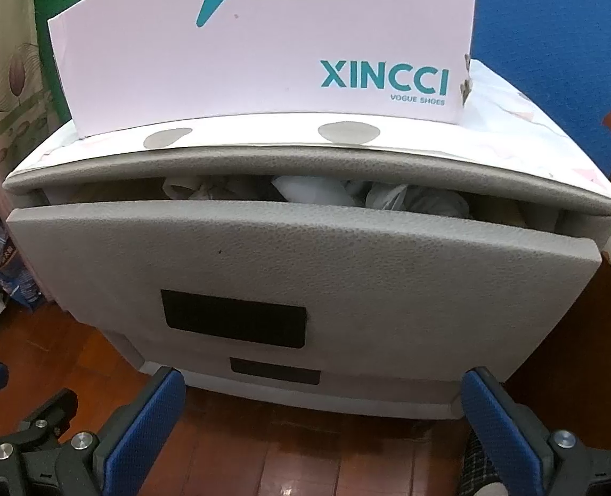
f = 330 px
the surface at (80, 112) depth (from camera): 209 mm
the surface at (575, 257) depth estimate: 132 mm
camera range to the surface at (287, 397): 388 mm
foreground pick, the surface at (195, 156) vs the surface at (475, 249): the surface at (475, 249)
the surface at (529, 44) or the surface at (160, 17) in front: the surface at (160, 17)
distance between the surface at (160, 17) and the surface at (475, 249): 232 mm
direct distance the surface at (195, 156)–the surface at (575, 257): 216 mm
